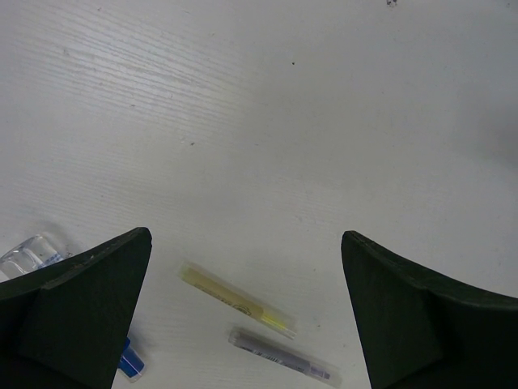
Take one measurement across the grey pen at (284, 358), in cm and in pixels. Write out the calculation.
True span ≈ 1.7 cm
Endpoints: (282, 365), (289, 347)
Span in pixels = √((289 - 282)² + (365 - 347)²) = 19 px
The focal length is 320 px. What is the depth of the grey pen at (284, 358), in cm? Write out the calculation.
Depth = focal length × true span / span in pixels = 320 × 1.7 / 19 = 28.6 cm
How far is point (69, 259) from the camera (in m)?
0.101
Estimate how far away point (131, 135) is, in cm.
24.4
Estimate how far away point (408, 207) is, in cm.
30.9
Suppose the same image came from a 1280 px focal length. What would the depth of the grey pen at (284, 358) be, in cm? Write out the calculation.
Depth = focal length × true span / span in pixels = 1280 × 1.7 / 19 = 114.5 cm
